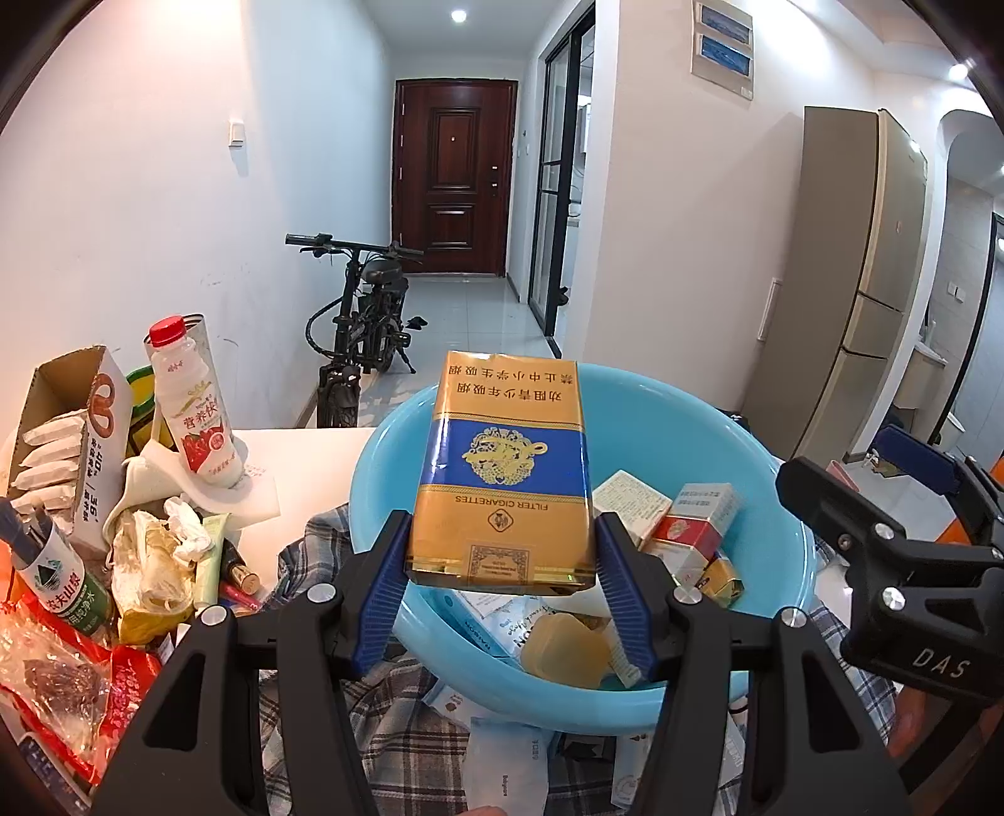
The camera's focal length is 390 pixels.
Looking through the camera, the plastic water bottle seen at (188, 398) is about 277 mm away.
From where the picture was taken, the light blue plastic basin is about 330 mm away.
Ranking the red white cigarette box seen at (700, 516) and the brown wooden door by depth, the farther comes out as the brown wooden door.
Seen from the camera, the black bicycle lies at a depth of 1575 mm.
